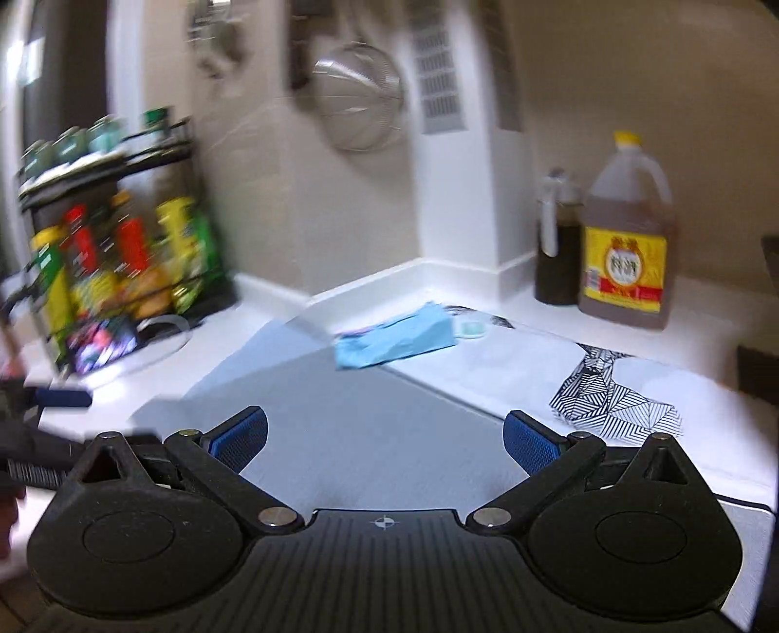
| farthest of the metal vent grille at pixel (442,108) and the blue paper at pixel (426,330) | metal vent grille |
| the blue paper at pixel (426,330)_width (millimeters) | 46 |
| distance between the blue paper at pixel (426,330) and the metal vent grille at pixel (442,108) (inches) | 14 |
